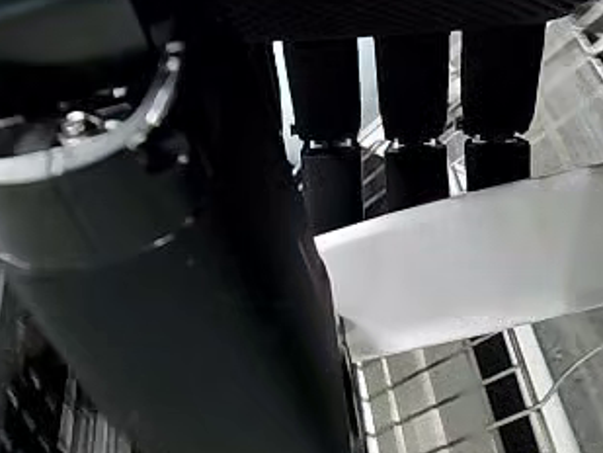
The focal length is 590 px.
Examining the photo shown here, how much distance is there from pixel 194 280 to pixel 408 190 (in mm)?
90

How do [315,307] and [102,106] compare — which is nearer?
[102,106]

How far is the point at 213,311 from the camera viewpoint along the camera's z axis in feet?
0.215

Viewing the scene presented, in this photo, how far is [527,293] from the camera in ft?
0.440

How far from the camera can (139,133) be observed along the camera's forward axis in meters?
0.053

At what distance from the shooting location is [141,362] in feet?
0.225

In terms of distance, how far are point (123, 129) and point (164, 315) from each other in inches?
0.83

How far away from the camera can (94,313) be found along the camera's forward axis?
6.4 cm

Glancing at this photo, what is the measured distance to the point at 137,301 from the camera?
6.3cm

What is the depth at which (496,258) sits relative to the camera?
0.434 ft

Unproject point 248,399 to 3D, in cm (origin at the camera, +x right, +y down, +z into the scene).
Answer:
(-0.7, 2.2, 7.6)

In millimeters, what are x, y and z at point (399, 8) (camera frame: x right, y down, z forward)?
(13, -28, 76)

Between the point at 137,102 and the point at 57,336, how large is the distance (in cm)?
2.9

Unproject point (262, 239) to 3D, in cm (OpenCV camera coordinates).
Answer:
(-0.4, 0.1, 6.5)

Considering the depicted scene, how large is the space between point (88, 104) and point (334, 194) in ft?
0.270

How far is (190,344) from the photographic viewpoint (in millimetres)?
68

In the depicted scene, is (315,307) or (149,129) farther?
(315,307)

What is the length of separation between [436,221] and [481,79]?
0.035 m

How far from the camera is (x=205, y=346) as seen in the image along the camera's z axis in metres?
0.069
